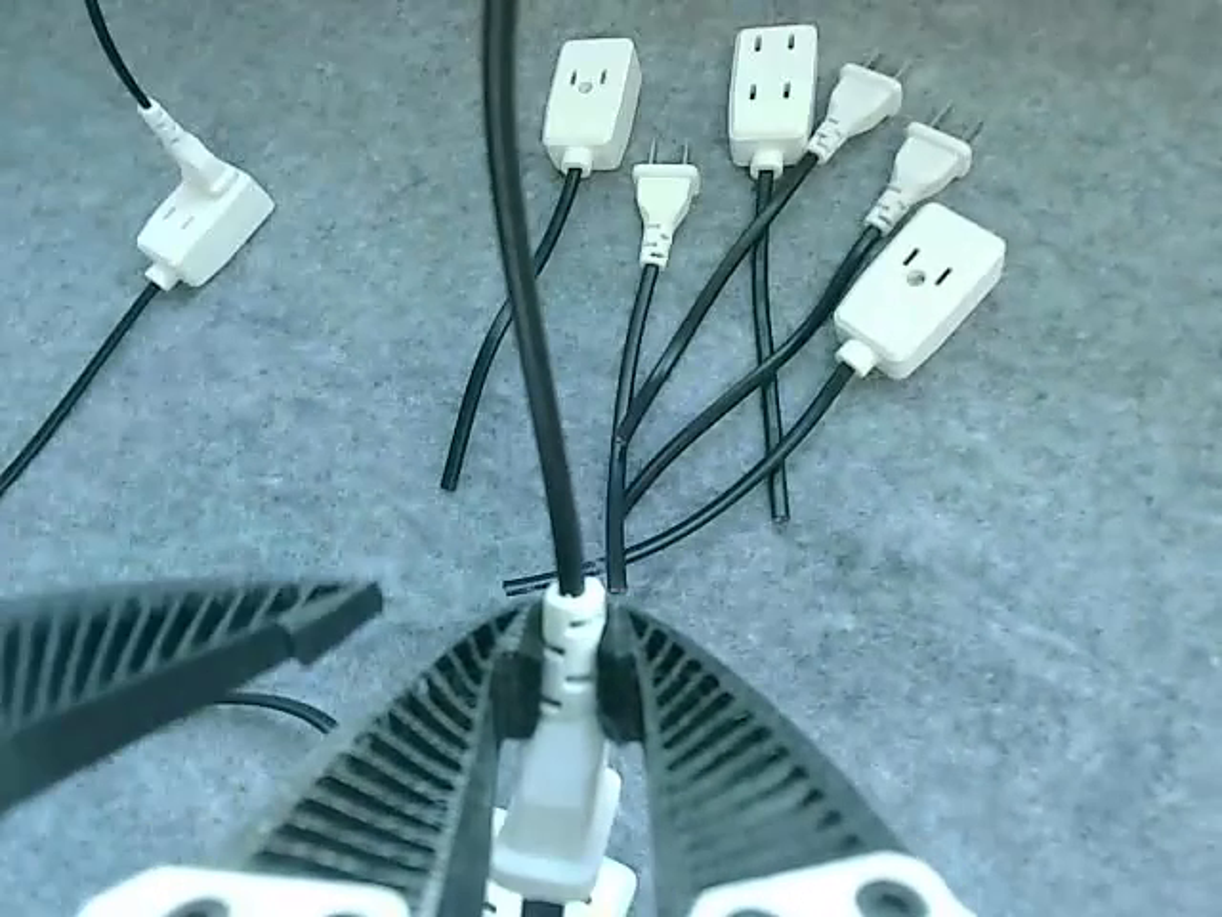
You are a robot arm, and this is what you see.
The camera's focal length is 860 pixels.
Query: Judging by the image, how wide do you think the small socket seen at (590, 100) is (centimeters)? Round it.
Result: 3 cm
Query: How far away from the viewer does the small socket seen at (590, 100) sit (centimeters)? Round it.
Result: 32 cm
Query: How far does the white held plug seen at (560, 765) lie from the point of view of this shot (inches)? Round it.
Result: 5 in
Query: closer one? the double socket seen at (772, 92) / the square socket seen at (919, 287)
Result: The square socket
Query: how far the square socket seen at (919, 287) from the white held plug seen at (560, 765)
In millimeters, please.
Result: 192 mm
